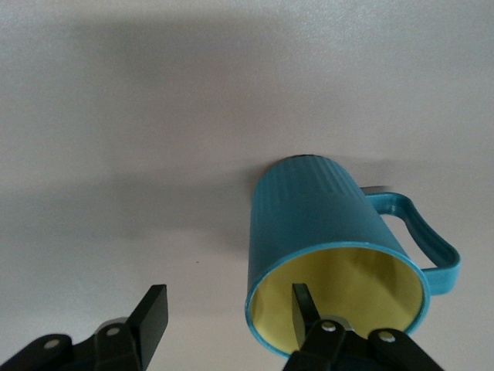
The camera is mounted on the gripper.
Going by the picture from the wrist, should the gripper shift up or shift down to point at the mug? up
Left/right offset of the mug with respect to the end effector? right by 4.1 cm
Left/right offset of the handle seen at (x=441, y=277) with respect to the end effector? right by 10.4 cm
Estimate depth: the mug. 12.4 cm
